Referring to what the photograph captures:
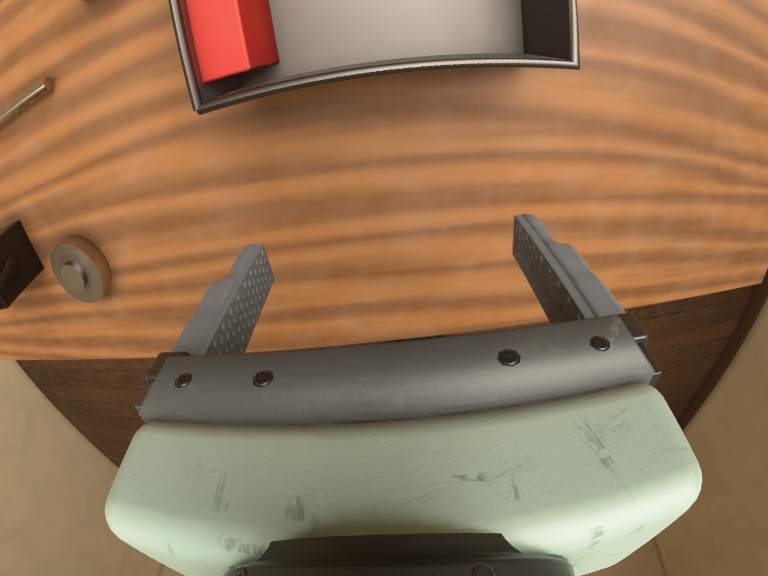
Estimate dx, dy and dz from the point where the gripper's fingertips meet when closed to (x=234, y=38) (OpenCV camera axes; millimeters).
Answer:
(-93, -134, 16)

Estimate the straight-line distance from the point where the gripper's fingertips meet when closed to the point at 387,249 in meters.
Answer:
0.209

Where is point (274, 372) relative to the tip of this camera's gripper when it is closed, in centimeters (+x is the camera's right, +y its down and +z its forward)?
(-2.5, 3.6, -8.8)

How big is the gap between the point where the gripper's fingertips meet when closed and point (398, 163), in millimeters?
180

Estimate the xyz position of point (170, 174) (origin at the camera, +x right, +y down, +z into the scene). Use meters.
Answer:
(-0.208, -0.111, 0.311)

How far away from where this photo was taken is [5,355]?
48.7cm

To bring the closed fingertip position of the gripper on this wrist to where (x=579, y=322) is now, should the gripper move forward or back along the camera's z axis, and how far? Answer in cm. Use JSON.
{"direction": "back", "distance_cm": 8.8}

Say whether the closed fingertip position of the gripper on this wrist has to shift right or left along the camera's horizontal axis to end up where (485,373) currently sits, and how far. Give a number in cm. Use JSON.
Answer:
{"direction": "right", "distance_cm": 1.7}

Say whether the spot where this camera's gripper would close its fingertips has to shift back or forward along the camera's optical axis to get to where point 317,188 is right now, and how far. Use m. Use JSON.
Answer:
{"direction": "forward", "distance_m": 0.167}

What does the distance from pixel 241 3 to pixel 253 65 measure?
0.043 metres

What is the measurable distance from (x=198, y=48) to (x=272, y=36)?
0.076 m

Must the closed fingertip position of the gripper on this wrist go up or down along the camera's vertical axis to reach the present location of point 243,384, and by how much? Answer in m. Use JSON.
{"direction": "down", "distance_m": 0.038}

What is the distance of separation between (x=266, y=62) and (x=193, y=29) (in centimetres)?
6.1

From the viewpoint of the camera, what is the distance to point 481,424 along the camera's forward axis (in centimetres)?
5.8

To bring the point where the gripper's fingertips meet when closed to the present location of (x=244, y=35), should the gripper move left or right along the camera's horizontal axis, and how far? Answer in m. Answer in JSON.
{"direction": "left", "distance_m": 0.087}

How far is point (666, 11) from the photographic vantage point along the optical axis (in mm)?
210

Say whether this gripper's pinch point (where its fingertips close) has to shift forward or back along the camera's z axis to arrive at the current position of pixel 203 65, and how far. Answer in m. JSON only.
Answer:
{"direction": "forward", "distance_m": 0.025}

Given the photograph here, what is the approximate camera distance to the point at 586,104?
278 millimetres

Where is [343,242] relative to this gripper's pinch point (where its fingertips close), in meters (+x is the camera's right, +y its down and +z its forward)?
(-0.042, -0.027, 0.202)

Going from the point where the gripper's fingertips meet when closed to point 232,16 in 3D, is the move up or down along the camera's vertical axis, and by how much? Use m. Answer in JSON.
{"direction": "up", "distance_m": 0.146}
